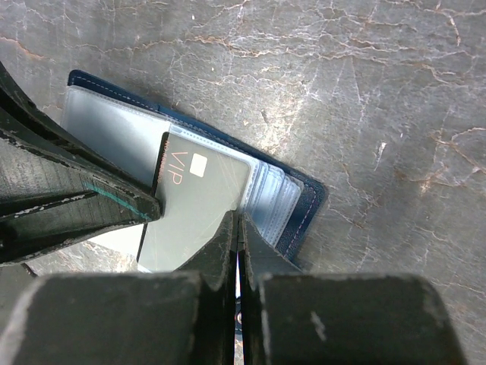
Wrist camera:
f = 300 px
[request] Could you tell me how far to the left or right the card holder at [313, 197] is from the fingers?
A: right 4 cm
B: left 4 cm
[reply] A: right 4 cm
